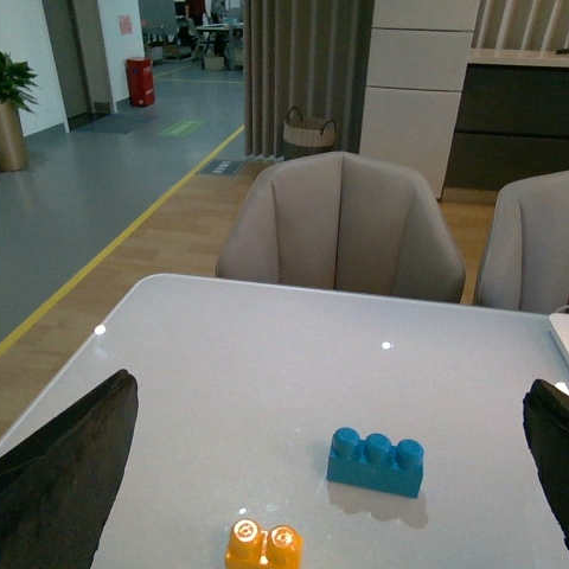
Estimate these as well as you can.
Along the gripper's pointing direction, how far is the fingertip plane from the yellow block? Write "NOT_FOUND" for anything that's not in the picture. 6.0 inches
